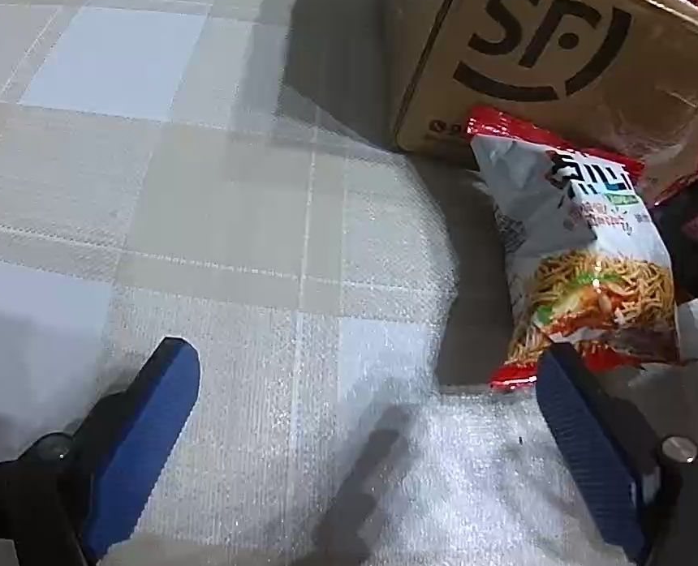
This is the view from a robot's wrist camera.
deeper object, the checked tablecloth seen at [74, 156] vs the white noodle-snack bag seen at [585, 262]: the checked tablecloth
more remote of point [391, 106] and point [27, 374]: point [391, 106]
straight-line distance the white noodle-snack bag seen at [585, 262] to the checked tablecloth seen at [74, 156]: 17.1 cm
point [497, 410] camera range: 14.2 cm
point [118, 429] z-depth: 8.1 cm
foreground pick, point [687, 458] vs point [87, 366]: point [687, 458]
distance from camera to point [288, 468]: 12.4 cm
